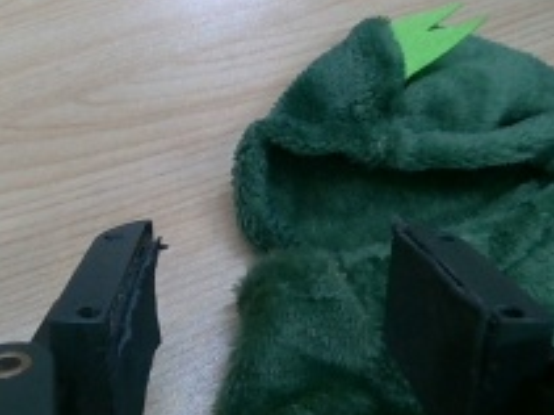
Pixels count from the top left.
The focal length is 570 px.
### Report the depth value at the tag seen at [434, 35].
Roughly 16.1 cm from the viewpoint.

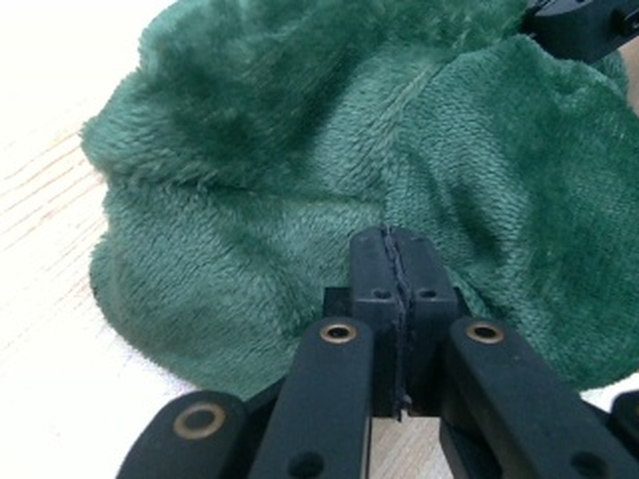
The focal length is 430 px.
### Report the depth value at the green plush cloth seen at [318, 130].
Roughly 12.3 cm from the viewpoint.

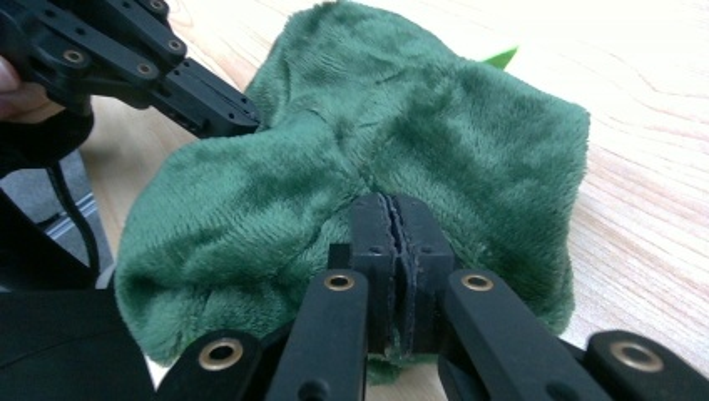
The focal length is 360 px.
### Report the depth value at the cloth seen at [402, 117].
Roughly 13.2 cm from the viewpoint.

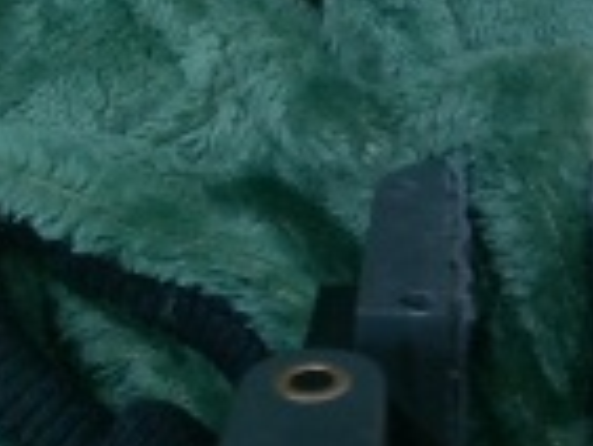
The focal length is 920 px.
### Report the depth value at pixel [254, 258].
Roughly 9.0 cm from the viewpoint.

